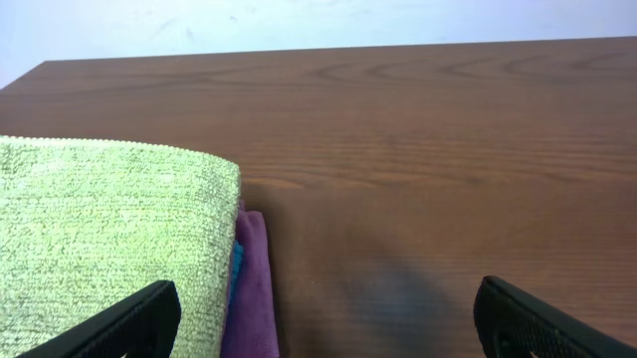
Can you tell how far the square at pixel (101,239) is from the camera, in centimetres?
16.6
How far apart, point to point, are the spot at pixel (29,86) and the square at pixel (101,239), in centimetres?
56.6
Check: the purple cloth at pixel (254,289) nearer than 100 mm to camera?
nope
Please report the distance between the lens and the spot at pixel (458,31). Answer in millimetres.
579
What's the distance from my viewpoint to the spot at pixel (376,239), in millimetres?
276
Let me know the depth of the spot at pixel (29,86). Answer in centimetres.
54.1
